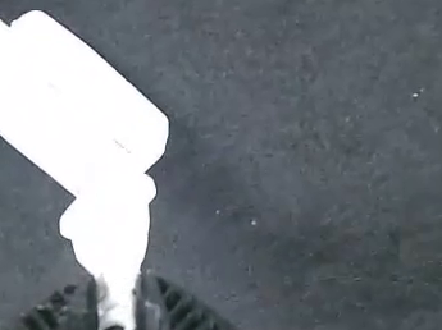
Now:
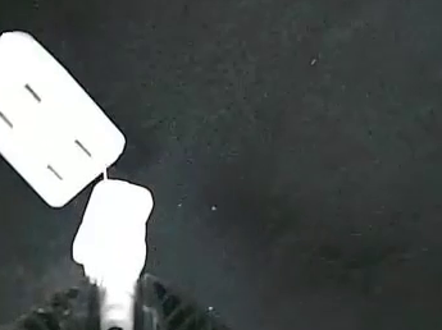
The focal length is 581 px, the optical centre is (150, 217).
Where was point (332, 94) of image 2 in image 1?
[420, 133]
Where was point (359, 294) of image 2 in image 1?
out of view
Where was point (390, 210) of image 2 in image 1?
[438, 264]
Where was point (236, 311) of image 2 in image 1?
[246, 326]
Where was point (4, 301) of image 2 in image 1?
[4, 266]
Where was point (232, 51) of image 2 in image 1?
[324, 62]
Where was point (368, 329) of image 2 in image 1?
out of view
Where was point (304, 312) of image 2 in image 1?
out of view
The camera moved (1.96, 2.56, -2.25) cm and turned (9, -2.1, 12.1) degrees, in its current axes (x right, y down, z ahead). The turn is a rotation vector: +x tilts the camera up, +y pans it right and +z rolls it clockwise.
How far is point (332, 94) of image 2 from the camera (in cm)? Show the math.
Same point in image 1: (420, 133)
Lens distortion: small
With the camera's turn undone = (420, 133) rotated by (-9, 2.1, -12.1) degrees = (427, 167)
Disparity in x = 427 − 332 = 95 px
Pixels from centre = 427 − 150 = 277 px
Depth = (focal length × move right − pixels from centre × move ahead) ÷ disparity = (581 × 1.96 − 277 × (-2.25)) ÷ 95 = (1138.76 − (-623.25)) ÷ 95 = 1762.01 ÷ 95 = 18.5 cm
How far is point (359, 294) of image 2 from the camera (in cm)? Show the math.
Same point in image 1: out of view, so can't triangulate
Depth by eye ≈ 21.4 cm
